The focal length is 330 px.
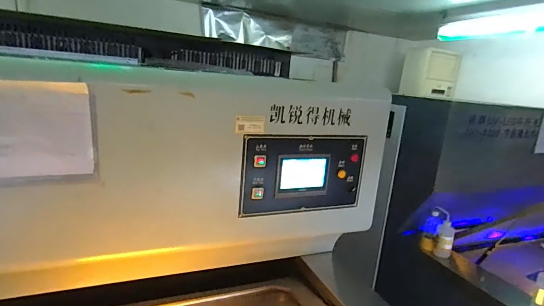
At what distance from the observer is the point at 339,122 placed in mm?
1025

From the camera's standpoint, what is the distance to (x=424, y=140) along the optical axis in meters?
1.516

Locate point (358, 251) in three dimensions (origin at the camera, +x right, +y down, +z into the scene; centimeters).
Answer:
(47.7, 54.3, 179.6)

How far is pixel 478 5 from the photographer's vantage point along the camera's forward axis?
213.8 cm

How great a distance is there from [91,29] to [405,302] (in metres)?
1.818

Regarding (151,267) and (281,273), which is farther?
(281,273)

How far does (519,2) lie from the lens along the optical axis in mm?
1925

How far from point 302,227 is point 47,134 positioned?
76.7cm

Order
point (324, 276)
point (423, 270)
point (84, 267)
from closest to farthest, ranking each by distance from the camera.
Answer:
point (84, 267) < point (324, 276) < point (423, 270)

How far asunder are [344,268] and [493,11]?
6.099ft

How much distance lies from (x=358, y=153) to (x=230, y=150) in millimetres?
415

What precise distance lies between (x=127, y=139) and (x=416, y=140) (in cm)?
128.2

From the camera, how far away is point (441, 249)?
1446 millimetres

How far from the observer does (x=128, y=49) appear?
1287mm

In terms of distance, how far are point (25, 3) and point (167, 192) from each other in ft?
6.855

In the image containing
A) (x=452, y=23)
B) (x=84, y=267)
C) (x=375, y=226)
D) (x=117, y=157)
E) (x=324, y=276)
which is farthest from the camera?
(x=452, y=23)

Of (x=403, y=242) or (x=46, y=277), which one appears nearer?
(x=46, y=277)

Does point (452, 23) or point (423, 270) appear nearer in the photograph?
point (423, 270)

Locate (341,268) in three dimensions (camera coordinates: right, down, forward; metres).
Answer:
(0.397, 0.662, 1.870)

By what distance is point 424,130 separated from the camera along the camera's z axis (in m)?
1.512

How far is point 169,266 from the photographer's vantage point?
1068 millimetres

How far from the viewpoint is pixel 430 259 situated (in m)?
1.492

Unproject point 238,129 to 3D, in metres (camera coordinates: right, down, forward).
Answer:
(-0.091, -0.064, 0.901)
